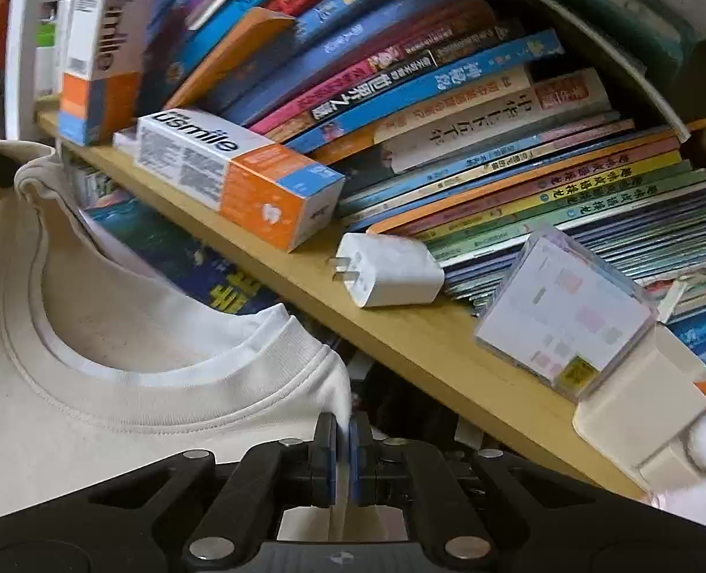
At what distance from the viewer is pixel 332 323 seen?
241mm

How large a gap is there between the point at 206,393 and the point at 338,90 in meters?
0.194

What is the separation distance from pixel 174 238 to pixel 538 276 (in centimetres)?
28.6

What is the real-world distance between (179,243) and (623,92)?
34.5 cm

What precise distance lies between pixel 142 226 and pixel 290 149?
162mm

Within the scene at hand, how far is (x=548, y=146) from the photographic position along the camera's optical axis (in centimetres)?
21.7

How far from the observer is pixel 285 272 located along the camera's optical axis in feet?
0.814

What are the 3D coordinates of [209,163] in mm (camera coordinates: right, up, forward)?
(-90, 79, 257)

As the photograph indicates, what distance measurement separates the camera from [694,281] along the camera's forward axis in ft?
0.636

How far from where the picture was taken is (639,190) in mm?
198

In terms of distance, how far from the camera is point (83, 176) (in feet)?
1.191

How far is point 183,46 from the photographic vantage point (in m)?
0.289

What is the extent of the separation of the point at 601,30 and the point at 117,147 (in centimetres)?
32.7

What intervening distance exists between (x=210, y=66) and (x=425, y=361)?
0.244m

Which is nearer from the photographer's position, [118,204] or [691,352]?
[691,352]

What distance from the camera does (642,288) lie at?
0.208m

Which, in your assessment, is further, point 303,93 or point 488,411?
point 303,93

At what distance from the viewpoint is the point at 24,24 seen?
250 millimetres

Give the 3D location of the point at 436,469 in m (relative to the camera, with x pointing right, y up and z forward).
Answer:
(0.017, -0.036, 0.081)

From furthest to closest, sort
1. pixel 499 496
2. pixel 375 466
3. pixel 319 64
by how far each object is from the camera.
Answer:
pixel 319 64 → pixel 375 466 → pixel 499 496

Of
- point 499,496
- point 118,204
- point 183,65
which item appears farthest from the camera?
point 118,204

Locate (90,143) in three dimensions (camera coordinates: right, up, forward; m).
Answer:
(-0.207, 0.118, 0.289)

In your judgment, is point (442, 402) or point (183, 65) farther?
point (183, 65)
